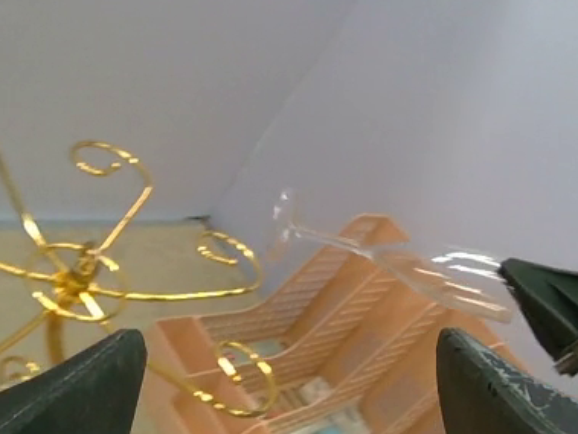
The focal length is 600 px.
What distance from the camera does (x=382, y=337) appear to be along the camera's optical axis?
0.849m

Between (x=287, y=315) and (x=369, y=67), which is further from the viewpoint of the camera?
(x=369, y=67)

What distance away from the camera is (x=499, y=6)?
84.4 cm

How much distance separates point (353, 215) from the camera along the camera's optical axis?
38.63 inches

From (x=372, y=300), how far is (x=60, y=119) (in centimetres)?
48.3

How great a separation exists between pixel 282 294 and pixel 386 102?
35.1cm

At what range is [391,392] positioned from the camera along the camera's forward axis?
817mm

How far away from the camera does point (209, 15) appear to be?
0.806m

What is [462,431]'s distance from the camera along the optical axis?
11.7cm

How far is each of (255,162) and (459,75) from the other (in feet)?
1.309

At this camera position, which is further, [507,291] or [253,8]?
[253,8]

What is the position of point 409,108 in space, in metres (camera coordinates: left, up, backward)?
(-0.189, 0.168, -0.924)

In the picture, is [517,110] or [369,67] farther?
[369,67]

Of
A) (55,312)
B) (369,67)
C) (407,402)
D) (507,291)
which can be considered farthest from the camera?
(369,67)

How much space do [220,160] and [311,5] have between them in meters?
0.306

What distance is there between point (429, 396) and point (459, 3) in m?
0.569

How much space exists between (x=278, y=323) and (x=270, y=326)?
14mm

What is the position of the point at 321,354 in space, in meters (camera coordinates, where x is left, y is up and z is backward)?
(-0.047, -0.201, -0.862)

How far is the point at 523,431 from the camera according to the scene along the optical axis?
8.4 centimetres

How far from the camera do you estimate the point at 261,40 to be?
2.960ft

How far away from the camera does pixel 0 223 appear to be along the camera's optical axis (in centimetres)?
80.6

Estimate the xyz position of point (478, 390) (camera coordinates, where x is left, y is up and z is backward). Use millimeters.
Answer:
(-35, -32, -107)

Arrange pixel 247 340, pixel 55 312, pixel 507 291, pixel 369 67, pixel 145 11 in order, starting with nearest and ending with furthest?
pixel 55 312
pixel 507 291
pixel 145 11
pixel 247 340
pixel 369 67
